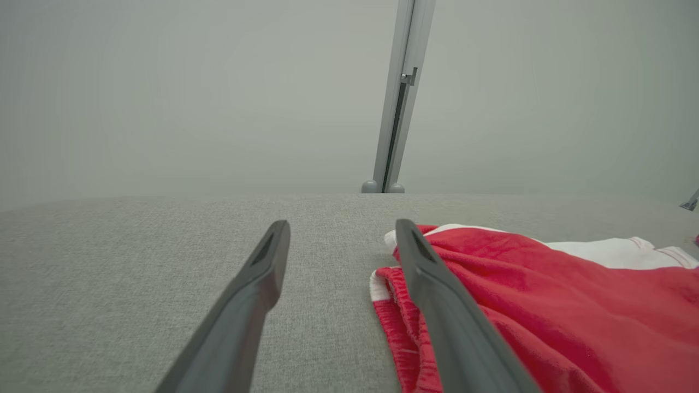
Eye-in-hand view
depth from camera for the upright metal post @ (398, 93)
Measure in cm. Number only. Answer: 59.3
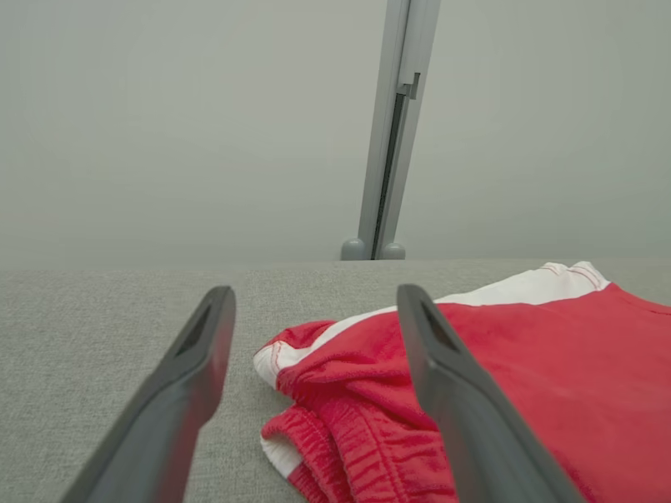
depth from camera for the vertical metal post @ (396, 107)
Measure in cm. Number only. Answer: 62.5
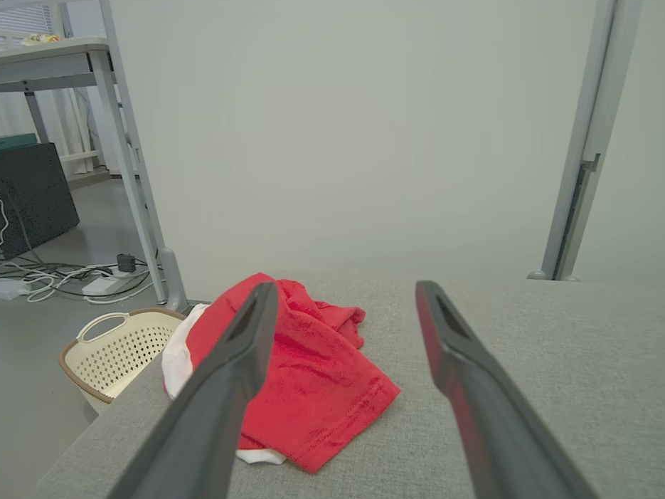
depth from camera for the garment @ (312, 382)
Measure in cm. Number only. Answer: 27.6
